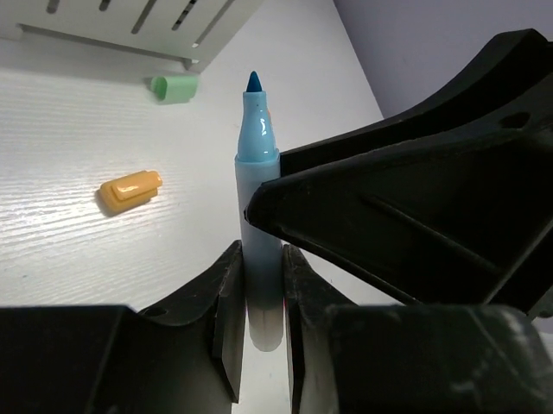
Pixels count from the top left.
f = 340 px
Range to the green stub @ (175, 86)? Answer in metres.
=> 0.320 m.
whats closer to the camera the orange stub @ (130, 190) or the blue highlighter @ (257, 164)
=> The blue highlighter.
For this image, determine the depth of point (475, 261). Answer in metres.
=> 0.103 m.
